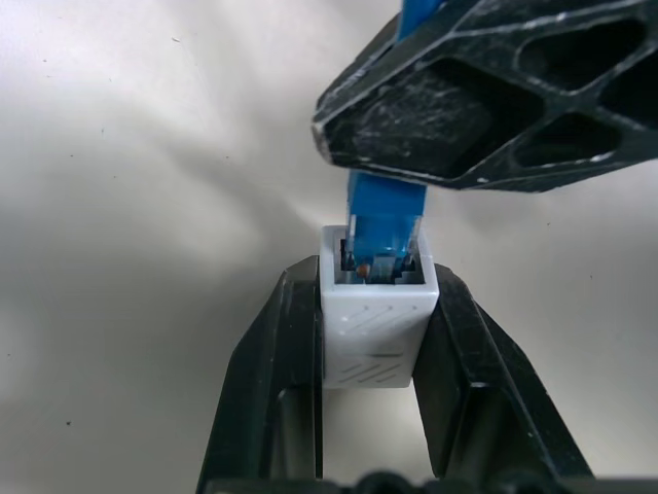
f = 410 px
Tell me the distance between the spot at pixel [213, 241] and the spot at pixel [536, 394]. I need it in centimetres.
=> 7.7 cm
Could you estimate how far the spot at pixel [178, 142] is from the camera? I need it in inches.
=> 4.3 in
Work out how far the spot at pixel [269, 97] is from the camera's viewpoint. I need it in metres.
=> 0.121 m
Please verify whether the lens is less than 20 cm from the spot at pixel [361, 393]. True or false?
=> true
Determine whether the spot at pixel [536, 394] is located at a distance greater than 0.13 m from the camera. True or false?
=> false
